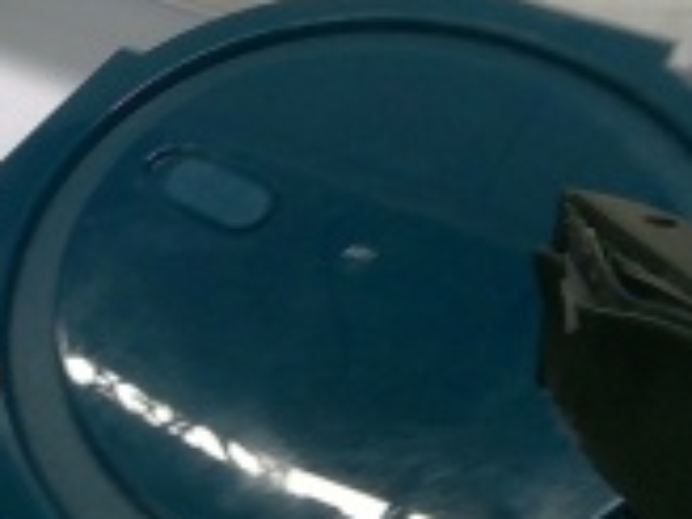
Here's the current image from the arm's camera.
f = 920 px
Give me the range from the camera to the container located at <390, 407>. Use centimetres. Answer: Close to 14.6 centimetres.
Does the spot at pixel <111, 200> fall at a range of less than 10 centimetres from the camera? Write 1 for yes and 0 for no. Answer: 0
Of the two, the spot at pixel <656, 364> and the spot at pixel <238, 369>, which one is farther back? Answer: The spot at pixel <238, 369>, I'd say.
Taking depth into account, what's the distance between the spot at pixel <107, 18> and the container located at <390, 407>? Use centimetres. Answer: Approximately 21.7 centimetres.
